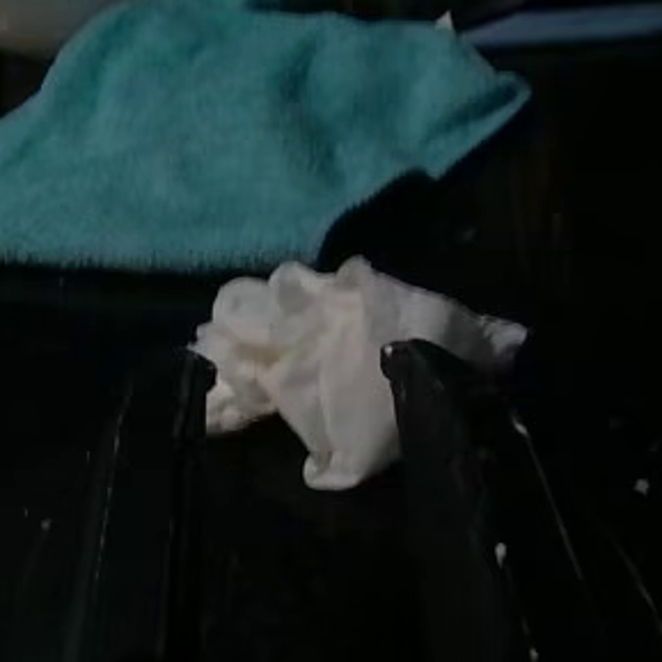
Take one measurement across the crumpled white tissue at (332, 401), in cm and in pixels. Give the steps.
Physical span ≈ 3.8 cm
Endpoints: (302, 474), (385, 276)
Span in the image = √((385 − 302)² + (474 − 276)²) = 215 px
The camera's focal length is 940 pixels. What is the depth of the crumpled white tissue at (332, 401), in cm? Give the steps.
Depth = focal length × physical span / span in the image = 940 × 3.8 / 215 = 16.6 cm
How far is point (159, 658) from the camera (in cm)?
6.3
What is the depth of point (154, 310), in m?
0.233
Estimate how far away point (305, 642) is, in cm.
13.4
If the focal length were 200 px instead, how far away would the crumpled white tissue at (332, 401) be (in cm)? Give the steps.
Depth = focal length × physical span / span in the image = 200 × 3.8 / 215 = 3.5 cm
